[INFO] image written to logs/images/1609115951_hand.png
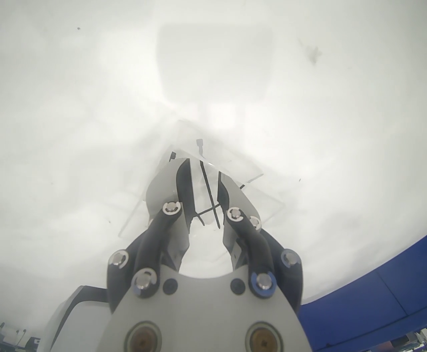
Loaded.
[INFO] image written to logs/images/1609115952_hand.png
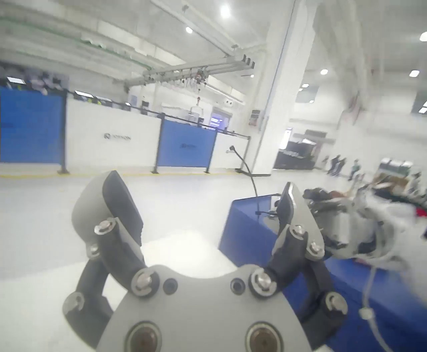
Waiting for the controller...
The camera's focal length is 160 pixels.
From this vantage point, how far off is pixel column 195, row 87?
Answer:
541.2cm
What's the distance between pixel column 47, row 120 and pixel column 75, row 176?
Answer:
83.2cm
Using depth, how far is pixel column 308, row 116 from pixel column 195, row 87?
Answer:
426.1cm
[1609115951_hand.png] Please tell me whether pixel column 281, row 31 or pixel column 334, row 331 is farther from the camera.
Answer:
Pixel column 334, row 331
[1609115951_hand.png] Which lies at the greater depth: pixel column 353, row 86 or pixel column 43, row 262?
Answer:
Pixel column 43, row 262
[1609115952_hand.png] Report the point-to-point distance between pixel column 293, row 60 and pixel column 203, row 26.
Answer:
242.7cm
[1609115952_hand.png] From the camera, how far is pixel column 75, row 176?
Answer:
230.0cm
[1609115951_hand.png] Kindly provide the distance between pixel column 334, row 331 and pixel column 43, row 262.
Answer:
69.8cm
